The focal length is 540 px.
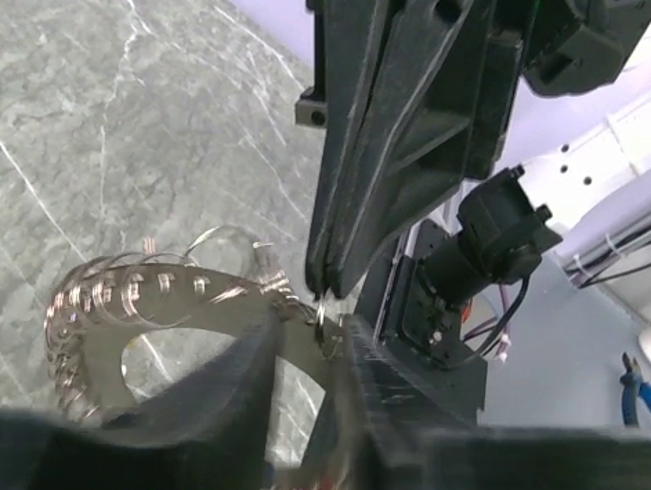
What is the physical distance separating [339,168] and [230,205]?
13.59 inches

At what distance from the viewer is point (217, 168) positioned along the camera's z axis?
496mm

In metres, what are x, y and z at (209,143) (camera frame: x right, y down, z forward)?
(-0.109, -0.095, 0.510)

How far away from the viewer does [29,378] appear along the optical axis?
298 mm

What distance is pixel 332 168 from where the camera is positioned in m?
0.14

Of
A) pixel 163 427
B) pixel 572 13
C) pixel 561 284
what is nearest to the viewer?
pixel 163 427

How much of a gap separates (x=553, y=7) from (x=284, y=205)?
0.32 meters

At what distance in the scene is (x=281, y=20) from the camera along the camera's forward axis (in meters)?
0.75

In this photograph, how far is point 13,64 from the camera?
42.7 centimetres

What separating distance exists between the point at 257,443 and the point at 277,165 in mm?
477

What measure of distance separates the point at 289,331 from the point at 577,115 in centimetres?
70.4

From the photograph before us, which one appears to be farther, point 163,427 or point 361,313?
point 361,313

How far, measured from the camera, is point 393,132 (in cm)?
14.2

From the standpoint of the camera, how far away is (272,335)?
0.13 metres

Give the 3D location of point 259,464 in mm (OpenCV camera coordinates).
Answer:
(-12, 38, 93)

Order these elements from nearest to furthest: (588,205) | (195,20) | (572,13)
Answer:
(572,13) < (588,205) < (195,20)

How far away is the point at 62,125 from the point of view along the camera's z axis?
421mm

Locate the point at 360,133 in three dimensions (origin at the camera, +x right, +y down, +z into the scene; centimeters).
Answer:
(0.9, -3.0, 14.5)

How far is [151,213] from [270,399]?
0.34 metres

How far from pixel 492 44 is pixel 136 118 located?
1.236ft

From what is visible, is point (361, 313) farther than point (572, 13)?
Yes

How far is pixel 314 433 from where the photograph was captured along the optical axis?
0.38m

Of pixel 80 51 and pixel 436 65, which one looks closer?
pixel 436 65
